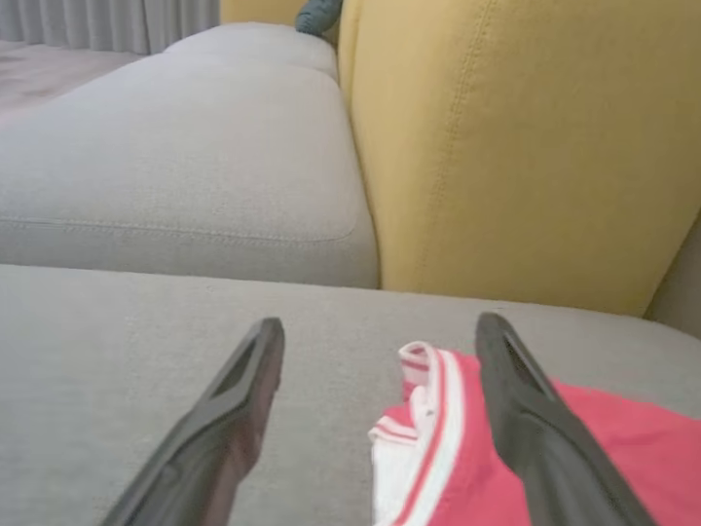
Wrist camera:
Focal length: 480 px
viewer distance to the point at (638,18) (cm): 39
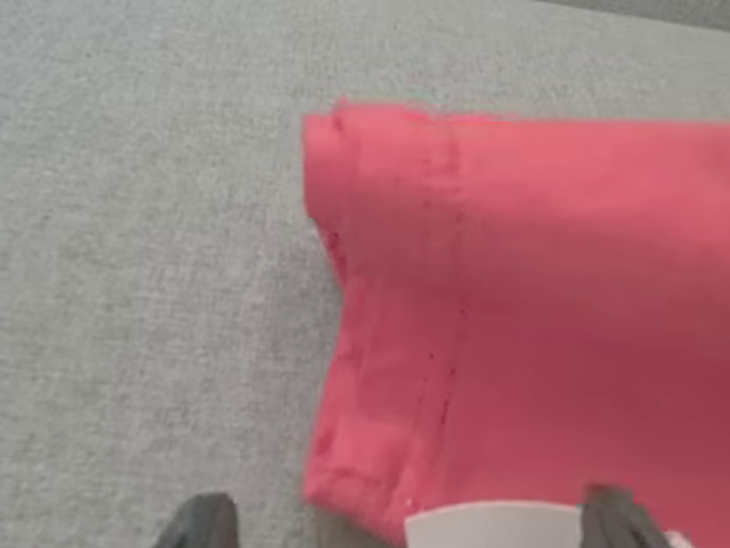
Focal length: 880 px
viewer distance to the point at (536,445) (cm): 15
